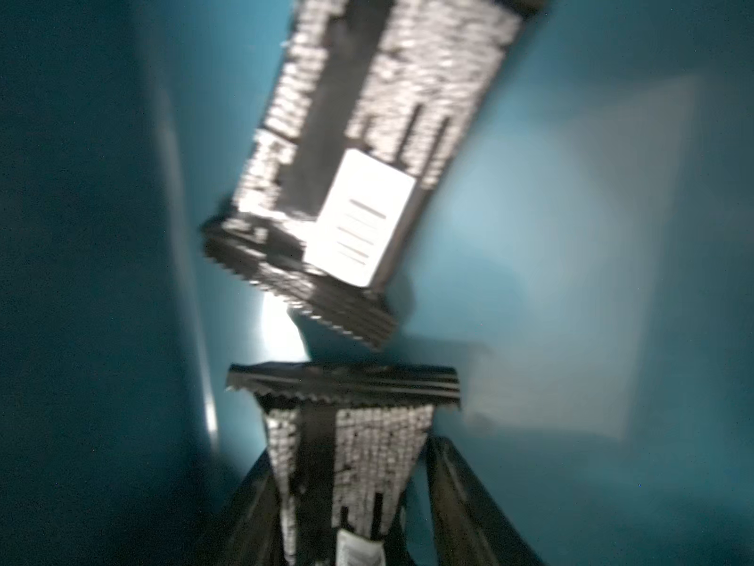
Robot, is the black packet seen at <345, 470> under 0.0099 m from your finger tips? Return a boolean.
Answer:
false
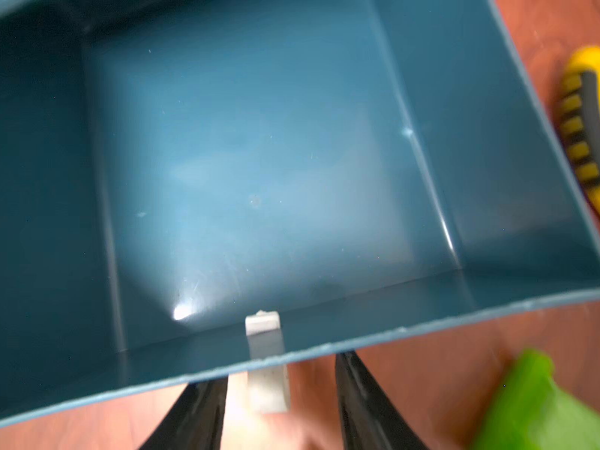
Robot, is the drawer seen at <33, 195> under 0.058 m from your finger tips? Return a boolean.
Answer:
false
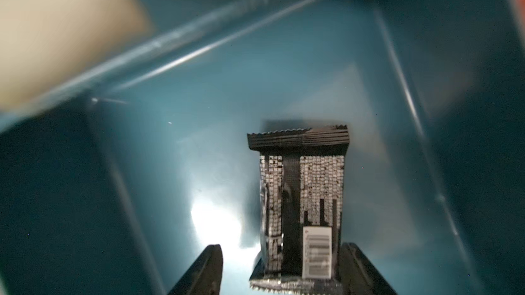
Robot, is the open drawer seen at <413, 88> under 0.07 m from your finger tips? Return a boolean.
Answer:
false
